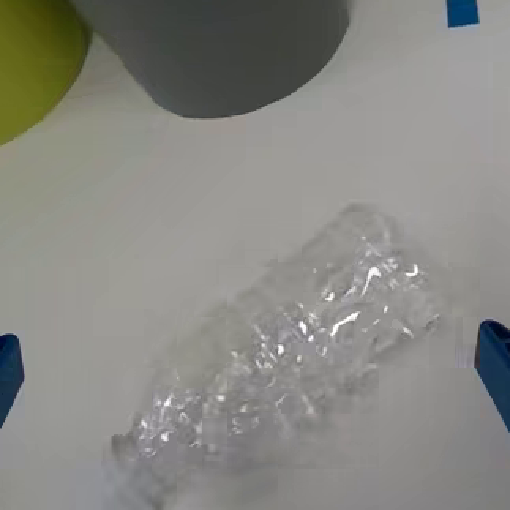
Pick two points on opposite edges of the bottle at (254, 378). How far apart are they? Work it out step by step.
Physical size ≈ 16.6 cm
Edge pixels: (113, 490), (412, 254)
Size in the image = √((412 − 113)² + (490 − 254)²) = 381 px
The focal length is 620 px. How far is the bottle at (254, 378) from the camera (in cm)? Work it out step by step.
Depth = focal length × physical size / size in the image = 620 × 16.6 / 381 = 27.0 cm
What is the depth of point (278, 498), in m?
0.251
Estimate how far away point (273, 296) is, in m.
0.296
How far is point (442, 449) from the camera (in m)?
0.242
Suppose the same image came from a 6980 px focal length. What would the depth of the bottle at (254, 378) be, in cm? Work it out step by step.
Depth = focal length × physical size / size in the image = 6980 × 16.6 / 381 = 304.1 cm
